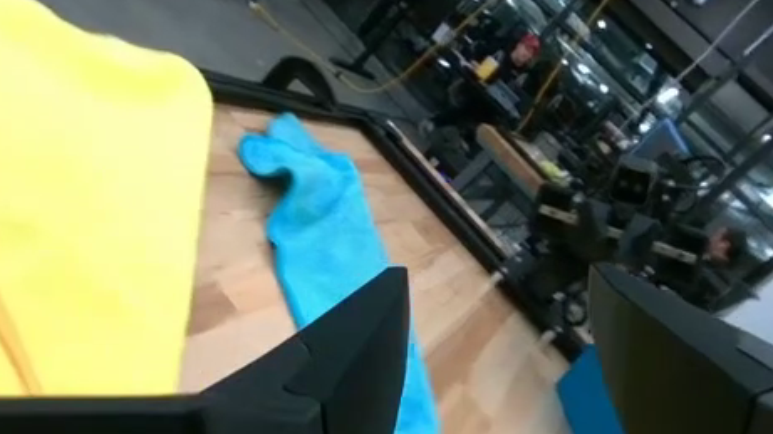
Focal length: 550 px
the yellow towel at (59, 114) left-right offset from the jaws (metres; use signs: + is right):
-0.25
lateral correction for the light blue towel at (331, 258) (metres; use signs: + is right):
-0.11
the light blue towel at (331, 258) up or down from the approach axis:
down
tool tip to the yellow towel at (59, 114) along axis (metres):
0.24
